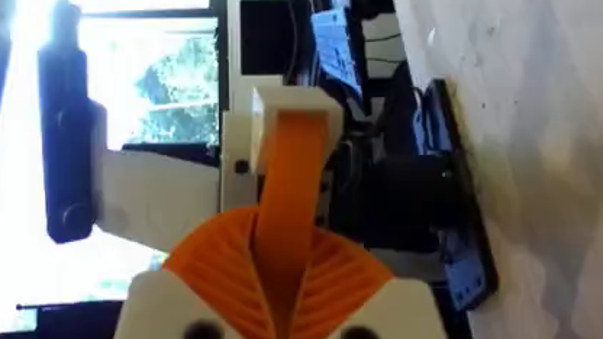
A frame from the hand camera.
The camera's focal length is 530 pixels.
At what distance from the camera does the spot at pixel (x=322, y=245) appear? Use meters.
0.152 m
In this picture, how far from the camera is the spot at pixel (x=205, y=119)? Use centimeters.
223.1 cm
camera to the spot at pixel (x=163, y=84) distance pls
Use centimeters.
225.5 cm
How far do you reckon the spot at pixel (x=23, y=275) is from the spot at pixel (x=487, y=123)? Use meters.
1.778 m
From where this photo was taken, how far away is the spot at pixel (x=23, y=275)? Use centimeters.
174.1 cm
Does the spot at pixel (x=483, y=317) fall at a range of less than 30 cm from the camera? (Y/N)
N
